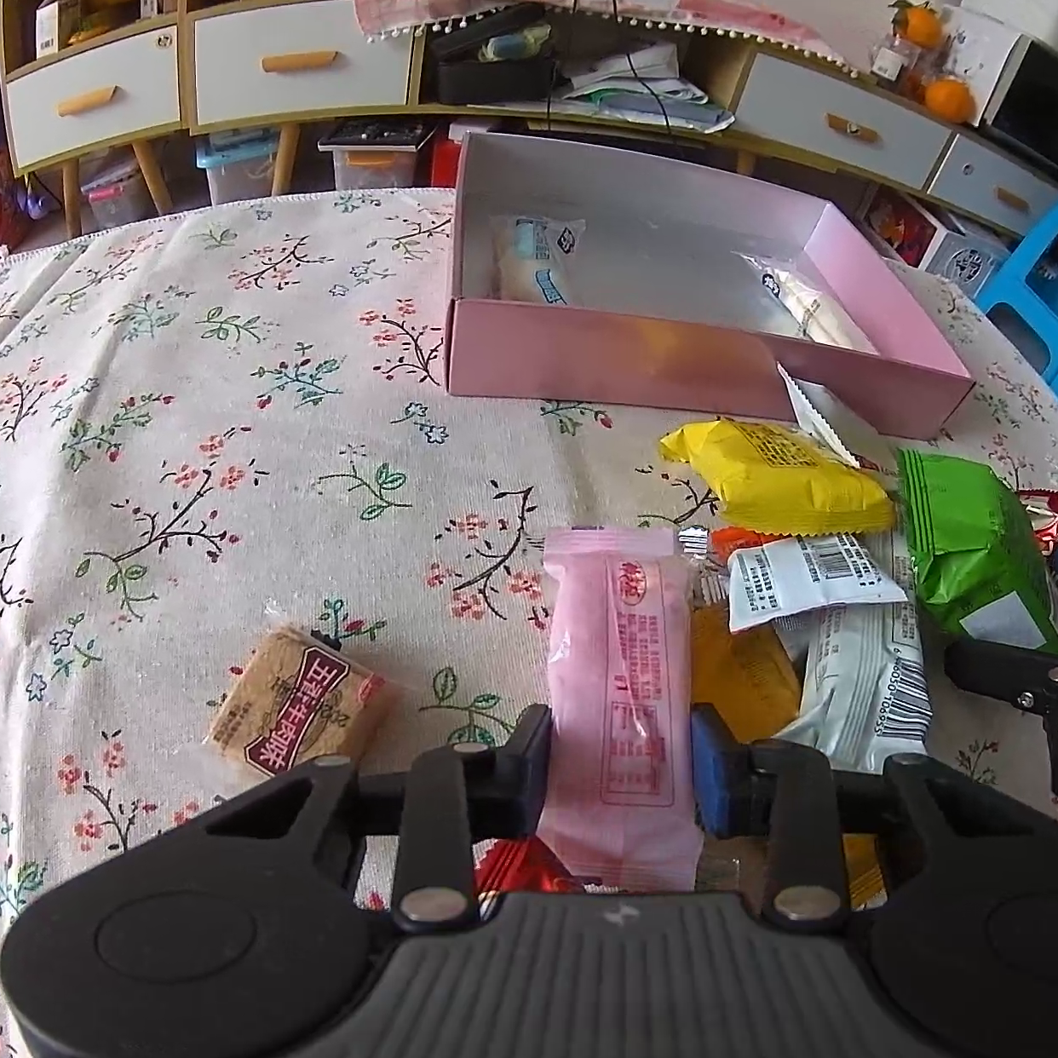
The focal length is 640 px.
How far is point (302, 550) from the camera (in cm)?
18.3
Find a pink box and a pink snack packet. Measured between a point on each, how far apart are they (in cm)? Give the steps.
Pink box: pixel (669, 321), depth ≈ 22.0 cm
Pink snack packet: pixel (617, 818), depth ≈ 13.1 cm
Offset across the image ≈ 14.7 cm
Depth offset = 22.0 − 13.1 = 8.9 cm
Total distance = √(offset across the image² + depth offset²) = √(14.7² + 8.9²) = 17.2 cm
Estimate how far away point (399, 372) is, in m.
0.234
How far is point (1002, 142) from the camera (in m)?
0.925
